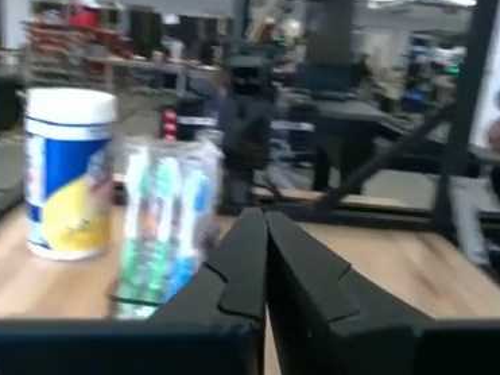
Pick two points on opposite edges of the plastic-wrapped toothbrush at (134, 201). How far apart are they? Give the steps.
Physical size ≈ 11.9 cm
Edges: (128, 297), (138, 148)
Size in the image = √((138 − 128)² + (297 − 148)²) = 149 px
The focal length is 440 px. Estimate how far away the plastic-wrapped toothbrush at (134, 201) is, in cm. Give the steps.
Distance = focal length × physical size / size in the image = 440 × 11.9 / 149 = 35.1 cm
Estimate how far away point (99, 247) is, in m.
0.587
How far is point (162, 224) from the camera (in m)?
0.343
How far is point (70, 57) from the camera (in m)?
4.435
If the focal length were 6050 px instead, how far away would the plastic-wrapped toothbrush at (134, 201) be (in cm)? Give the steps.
Distance = focal length × physical size / size in the image = 6050 × 11.9 / 149 = 483.2 cm
